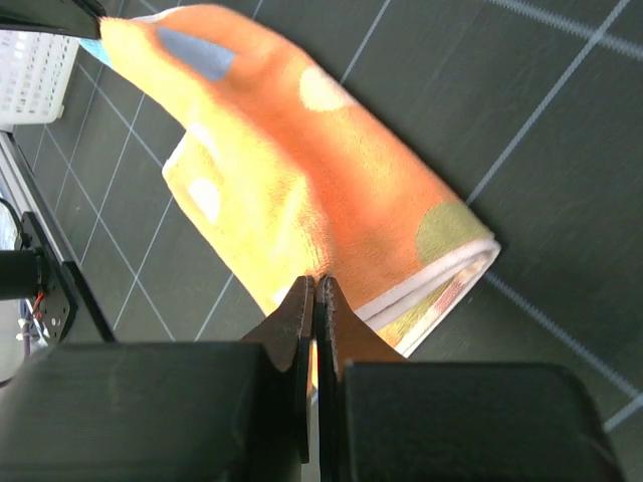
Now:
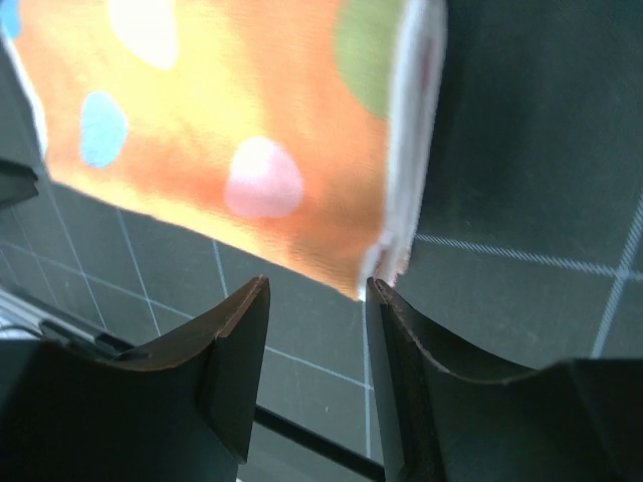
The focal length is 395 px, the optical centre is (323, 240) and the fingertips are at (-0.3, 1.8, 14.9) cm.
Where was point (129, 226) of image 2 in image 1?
[166, 220]
